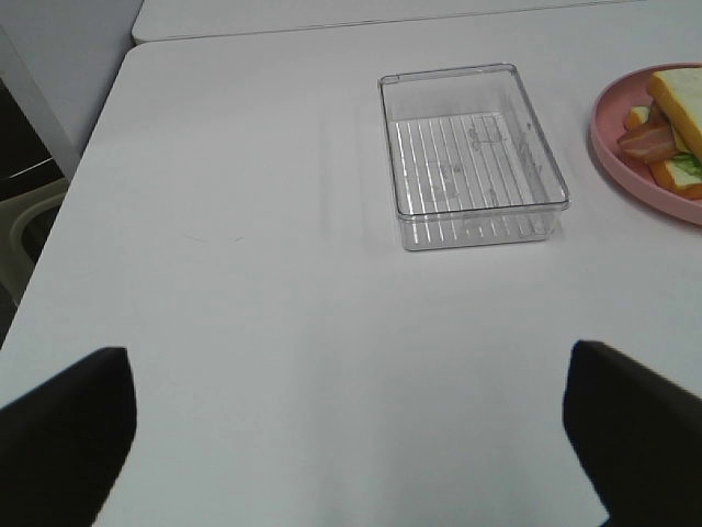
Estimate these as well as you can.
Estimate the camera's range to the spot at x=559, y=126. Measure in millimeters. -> 542 mm or so.
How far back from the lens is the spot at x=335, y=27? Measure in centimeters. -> Roughly 69.4 cm from the viewpoint.
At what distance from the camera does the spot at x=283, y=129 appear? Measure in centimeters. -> Roughly 57.1 cm.
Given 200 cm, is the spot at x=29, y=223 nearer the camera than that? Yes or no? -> Yes.
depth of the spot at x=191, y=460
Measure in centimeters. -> About 35.5 cm from the camera.
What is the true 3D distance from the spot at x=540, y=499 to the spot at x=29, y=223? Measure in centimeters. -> The distance is about 79.7 cm.
